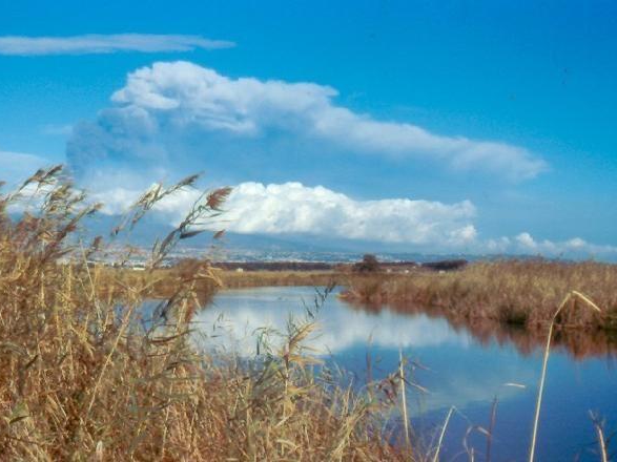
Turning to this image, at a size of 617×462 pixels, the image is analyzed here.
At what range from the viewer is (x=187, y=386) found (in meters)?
3.54

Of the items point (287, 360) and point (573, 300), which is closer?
point (287, 360)

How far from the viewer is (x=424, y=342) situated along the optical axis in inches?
451

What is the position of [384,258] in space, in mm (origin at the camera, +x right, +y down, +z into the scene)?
(3017, 1111, 30431)

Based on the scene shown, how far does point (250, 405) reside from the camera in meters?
2.39

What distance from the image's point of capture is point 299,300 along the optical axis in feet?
65.4

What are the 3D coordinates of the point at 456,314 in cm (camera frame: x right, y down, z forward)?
(324, 183, 1668)

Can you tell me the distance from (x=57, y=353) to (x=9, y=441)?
0.56m

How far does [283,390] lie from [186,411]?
3.57 ft

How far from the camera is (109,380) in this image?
2.82 m

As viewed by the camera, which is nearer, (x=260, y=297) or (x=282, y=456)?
(x=282, y=456)

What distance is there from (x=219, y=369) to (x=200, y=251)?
195 centimetres

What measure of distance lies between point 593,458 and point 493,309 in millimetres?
9584

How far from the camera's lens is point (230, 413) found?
106 inches

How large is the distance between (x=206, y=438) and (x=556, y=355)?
27.7 ft

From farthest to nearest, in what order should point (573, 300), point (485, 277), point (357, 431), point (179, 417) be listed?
point (485, 277), point (573, 300), point (357, 431), point (179, 417)

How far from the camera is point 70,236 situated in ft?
12.5

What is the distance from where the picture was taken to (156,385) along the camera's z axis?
299 centimetres

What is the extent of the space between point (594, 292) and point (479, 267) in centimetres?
617

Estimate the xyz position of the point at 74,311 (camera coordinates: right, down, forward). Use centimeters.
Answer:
(-111, 38, 362)

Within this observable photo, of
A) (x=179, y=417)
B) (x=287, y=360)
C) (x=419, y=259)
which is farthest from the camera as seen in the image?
(x=419, y=259)

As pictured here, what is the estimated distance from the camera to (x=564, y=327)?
42.3ft

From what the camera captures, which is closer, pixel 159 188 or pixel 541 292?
pixel 159 188
